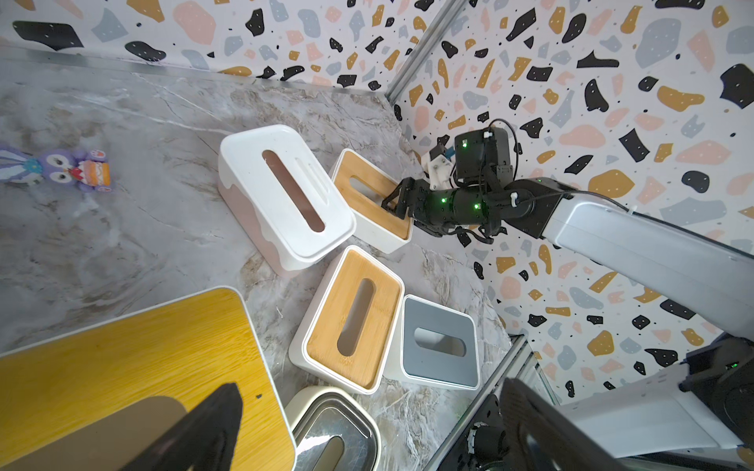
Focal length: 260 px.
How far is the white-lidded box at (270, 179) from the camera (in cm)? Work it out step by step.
Physical size ≈ 18.8 cm
Opposite edges: (238, 133), (323, 256)
Apparent size = √((323 - 238)² + (256 - 133)²) = 150 px
Depth = focal length × physical size / apparent size = 260 × 18.8 / 150 = 32.6 cm
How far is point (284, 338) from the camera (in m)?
0.373
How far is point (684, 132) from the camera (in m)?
0.430
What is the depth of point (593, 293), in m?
0.580
